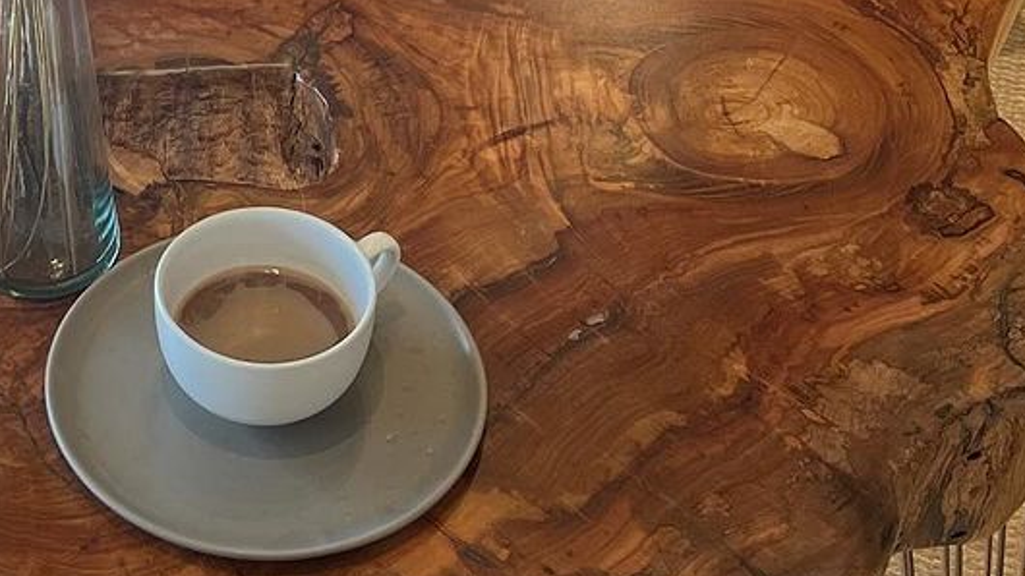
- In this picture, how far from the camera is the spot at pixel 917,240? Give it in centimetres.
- That's 151.9 cm.
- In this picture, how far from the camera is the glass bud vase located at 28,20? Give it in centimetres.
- That's 143.7 cm.
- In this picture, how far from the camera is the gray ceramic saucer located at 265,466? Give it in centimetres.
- That's 142.2 cm.
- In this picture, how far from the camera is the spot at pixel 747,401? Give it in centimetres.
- That's 145.2 cm.
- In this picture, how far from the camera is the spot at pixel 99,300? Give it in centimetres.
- That's 148.4 cm.
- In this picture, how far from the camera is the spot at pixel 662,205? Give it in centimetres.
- That's 153.2 cm.
